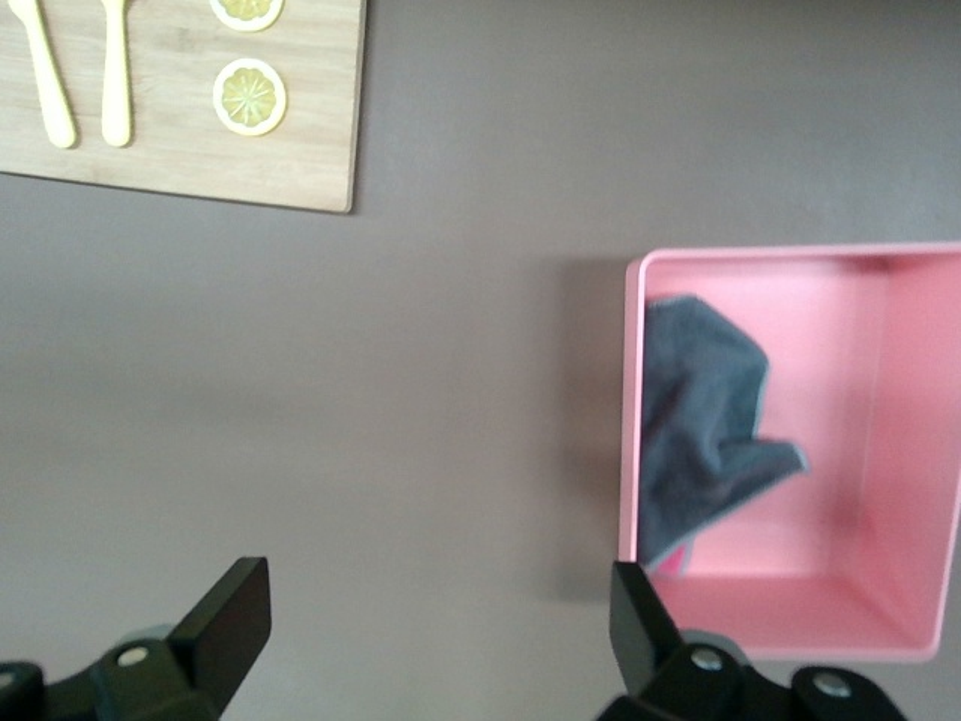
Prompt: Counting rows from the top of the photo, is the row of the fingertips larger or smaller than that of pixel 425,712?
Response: smaller

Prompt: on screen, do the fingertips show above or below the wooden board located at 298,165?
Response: below

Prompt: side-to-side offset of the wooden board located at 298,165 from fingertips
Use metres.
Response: 0.142 m to the left

